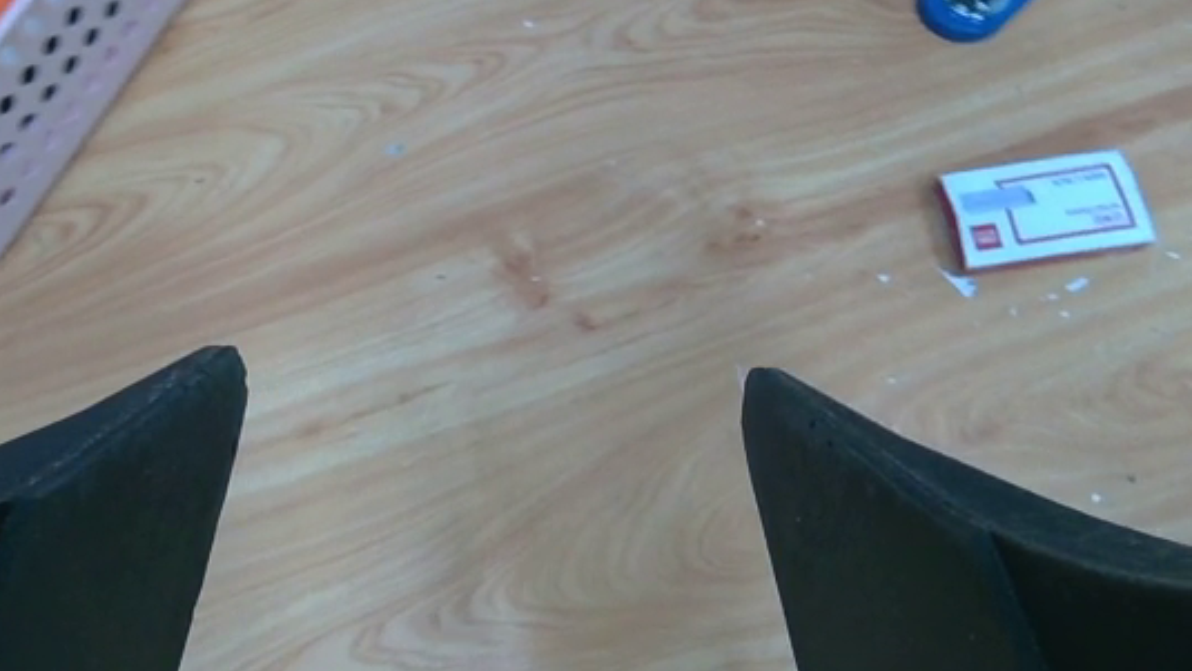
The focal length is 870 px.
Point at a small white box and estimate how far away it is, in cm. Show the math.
Position in the image: (1054, 206)
Opposite edges: (952, 223), (1142, 195)
Size in pixels = sqrt((1142 - 952)**2 + (223 - 195)**2) = 192 px
Real size ~ 7.0 cm
Depth = focal length * real size / size in pixels = 870 * 7.0 / 192 = 31.7 cm
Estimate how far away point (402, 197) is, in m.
0.369
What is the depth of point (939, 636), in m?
0.082
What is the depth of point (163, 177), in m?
0.385
